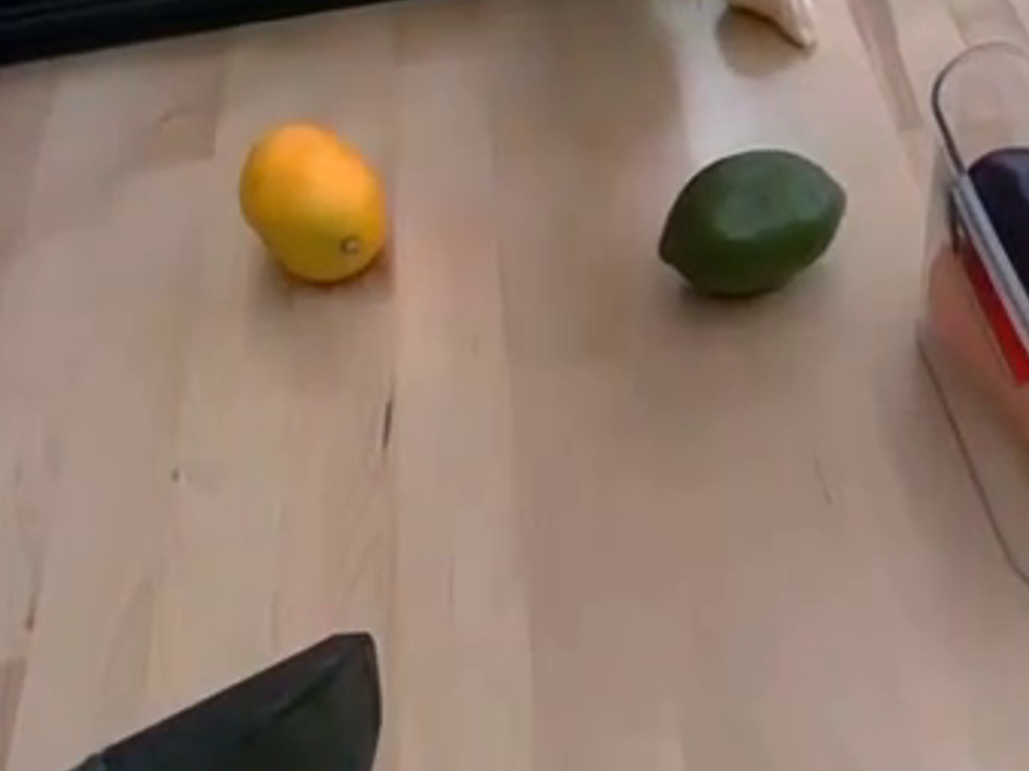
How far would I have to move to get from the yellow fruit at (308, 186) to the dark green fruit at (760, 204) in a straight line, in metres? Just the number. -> 0.186
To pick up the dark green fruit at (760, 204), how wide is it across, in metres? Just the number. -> 0.065
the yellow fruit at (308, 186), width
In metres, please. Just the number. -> 0.066
